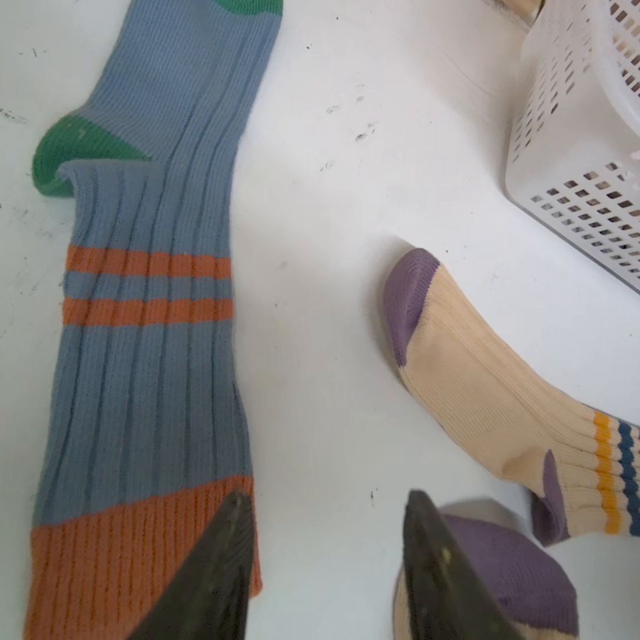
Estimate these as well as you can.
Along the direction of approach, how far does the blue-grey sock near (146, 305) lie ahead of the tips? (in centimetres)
Projected onto the approach axis, the distance from the fingertips to the blue-grey sock near (146, 305) comes to 8.1 centimetres.

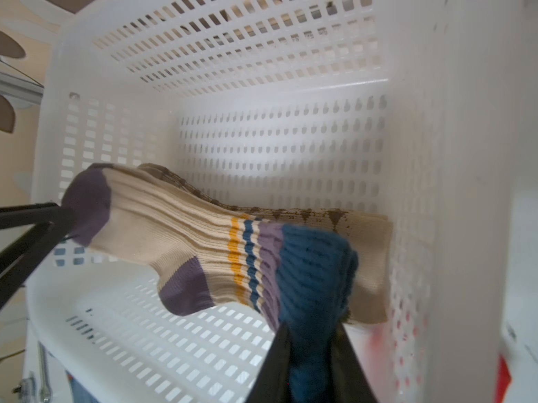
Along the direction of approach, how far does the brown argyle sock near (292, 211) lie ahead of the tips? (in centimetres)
Projected onto the approach axis, the distance from the fingertips to the brown argyle sock near (292, 211) comes to 11.4 centimetres.

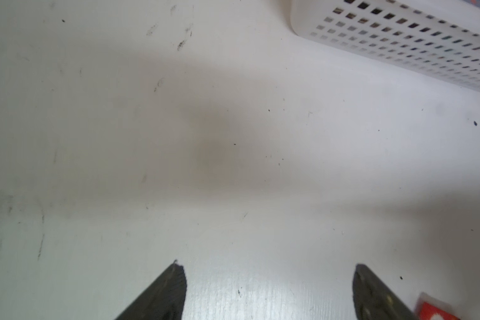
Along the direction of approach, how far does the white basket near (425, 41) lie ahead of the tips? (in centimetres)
Projected onto the approach axis, the distance from the fingertips to the white basket near (425, 41) comes to 12.4 centimetres.

